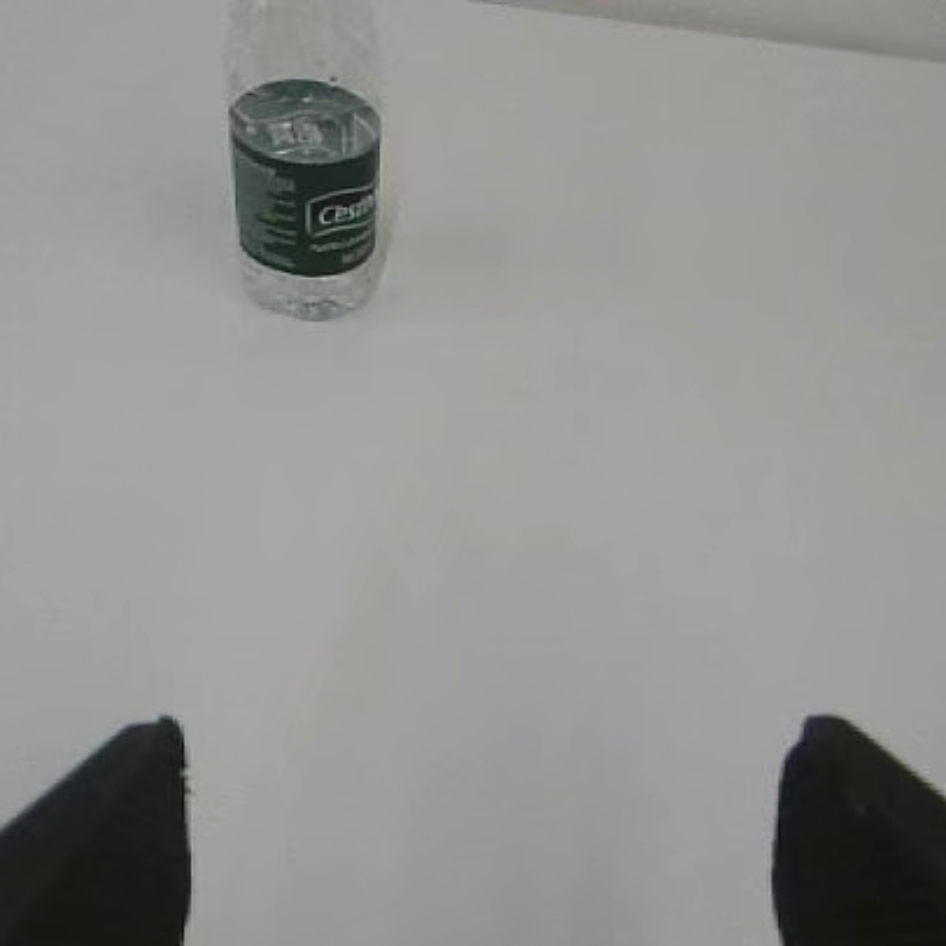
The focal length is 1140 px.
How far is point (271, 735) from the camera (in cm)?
36.6
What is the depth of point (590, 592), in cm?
41.4
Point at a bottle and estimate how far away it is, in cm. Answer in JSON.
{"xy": [304, 57], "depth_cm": 41.6}
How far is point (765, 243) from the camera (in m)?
0.557
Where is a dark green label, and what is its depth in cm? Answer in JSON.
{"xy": [308, 215], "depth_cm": 45.0}
